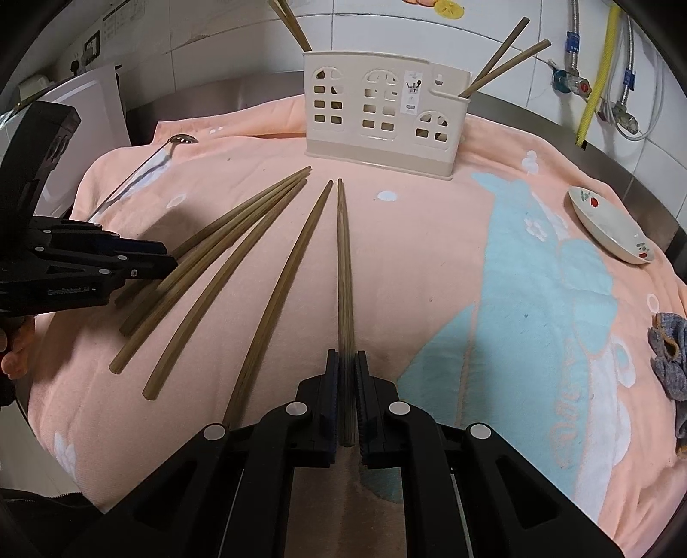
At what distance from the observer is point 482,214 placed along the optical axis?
0.775 ft

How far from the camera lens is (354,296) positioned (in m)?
0.162

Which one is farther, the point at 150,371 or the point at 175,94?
the point at 175,94

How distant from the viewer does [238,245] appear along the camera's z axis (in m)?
0.190

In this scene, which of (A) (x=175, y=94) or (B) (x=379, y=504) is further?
(A) (x=175, y=94)

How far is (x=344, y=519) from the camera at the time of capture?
82 mm

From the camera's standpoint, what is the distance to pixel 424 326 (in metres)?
0.149

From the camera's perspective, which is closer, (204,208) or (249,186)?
(204,208)

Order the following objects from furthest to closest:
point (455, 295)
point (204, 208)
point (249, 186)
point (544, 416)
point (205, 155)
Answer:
point (205, 155) > point (249, 186) > point (204, 208) > point (455, 295) > point (544, 416)

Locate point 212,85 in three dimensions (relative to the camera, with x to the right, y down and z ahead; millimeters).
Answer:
(-231, -367, 319)

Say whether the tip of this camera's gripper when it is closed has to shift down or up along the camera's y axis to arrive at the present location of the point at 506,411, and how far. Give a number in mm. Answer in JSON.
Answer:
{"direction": "down", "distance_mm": 28}

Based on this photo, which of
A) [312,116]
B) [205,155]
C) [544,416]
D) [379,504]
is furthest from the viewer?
[205,155]

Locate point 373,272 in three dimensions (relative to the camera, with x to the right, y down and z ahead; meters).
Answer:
(0.021, -0.013, 0.175)

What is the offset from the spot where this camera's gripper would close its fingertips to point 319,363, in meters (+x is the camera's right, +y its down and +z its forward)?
(-0.013, 0.000, 0.003)

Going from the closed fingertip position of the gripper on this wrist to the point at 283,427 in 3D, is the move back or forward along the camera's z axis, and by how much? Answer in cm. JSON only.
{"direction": "back", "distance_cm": 6.3}

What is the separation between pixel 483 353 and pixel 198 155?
1.427ft

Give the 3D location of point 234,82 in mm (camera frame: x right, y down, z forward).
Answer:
(-185, -357, 316)

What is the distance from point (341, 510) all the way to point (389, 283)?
0.133 m

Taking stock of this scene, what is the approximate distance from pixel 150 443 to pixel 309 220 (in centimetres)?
19.3

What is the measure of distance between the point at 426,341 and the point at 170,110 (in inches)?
23.39

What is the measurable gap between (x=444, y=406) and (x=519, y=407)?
0.159 ft

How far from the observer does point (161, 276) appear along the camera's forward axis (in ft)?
0.518

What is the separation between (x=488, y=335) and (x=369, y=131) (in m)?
0.249

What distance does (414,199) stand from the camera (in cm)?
24.4

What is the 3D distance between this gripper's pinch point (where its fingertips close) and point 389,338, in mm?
30

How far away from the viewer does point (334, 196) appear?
23.8 centimetres

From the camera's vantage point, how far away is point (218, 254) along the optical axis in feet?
0.599
